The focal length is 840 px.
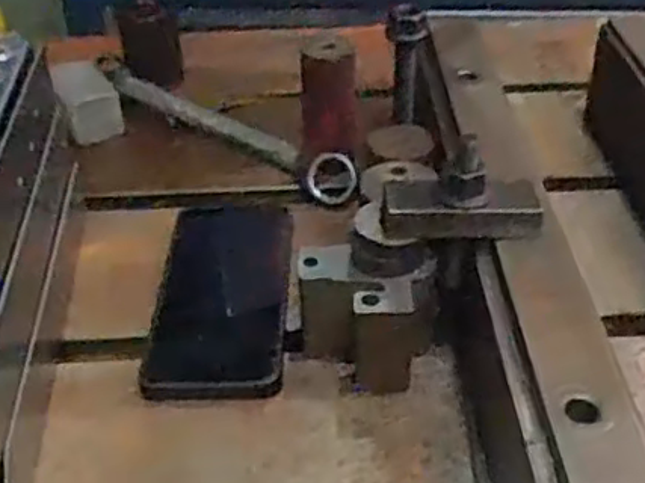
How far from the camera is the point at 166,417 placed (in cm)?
45.6

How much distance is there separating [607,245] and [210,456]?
0.965 ft

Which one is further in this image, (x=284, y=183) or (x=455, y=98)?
(x=284, y=183)

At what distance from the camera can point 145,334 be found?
0.497 meters

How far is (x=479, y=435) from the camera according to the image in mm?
431

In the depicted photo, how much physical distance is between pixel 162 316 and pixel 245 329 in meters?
0.053

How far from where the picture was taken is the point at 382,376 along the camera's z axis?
458 mm

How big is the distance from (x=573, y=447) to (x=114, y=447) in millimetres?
237

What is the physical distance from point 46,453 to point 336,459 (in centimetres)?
15.0

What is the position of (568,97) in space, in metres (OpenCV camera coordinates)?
(0.211, -0.124, 0.719)

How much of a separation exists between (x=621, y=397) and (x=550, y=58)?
50.2 cm

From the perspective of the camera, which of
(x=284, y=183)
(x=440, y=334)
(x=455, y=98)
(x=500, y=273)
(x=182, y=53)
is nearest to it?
(x=500, y=273)

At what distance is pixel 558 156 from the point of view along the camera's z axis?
65.4 centimetres

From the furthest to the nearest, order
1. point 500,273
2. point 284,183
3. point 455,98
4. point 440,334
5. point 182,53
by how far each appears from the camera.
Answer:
point 182,53
point 284,183
point 455,98
point 440,334
point 500,273

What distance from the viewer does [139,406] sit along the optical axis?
1.511ft

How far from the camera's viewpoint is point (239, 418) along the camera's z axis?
45.3 cm

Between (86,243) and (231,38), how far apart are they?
0.310m

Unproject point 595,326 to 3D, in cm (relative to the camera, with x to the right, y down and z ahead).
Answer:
(12.6, 3.9, 38.6)

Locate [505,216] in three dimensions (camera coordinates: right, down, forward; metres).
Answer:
(0.094, -0.013, 0.433)

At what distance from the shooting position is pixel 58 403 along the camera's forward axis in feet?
1.513

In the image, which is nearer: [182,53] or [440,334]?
[440,334]

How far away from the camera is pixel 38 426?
453mm

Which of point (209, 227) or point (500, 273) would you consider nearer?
point (500, 273)
